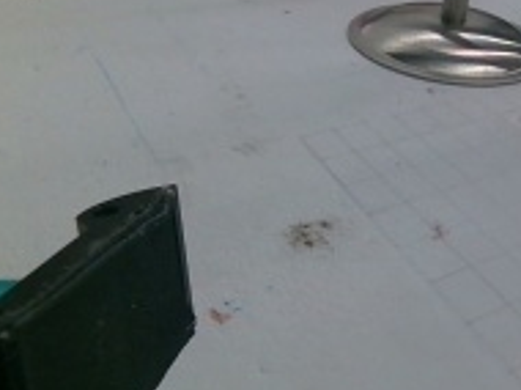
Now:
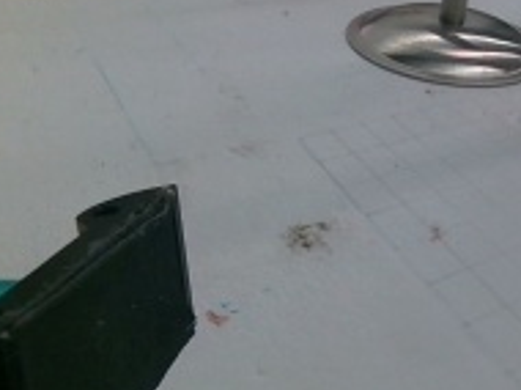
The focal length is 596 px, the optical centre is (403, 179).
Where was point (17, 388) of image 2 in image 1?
on the gripper
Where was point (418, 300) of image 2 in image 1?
[420, 299]
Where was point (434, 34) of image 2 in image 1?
[436, 33]
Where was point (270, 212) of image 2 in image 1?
[272, 211]
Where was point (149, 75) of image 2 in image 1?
[150, 73]
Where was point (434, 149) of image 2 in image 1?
[436, 148]
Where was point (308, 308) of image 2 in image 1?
[310, 307]
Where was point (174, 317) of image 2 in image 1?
on the gripper
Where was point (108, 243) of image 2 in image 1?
on the gripper
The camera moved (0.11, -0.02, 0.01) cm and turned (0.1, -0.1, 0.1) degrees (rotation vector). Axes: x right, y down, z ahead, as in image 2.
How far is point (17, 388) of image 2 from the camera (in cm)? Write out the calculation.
Same point in image 1: it moves with the camera, so can't triangulate
Depth: about 5.5 cm
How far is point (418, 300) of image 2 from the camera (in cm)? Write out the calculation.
Same point in image 1: (420, 299)
Lens distortion: small
Without the rotation = (420, 299) rotated by (-0.1, 0.1, -0.1) degrees = (421, 300)
Parallax in x = 421 - 418 = 3 px, too small to triangulate
Depth: about 22.4 cm
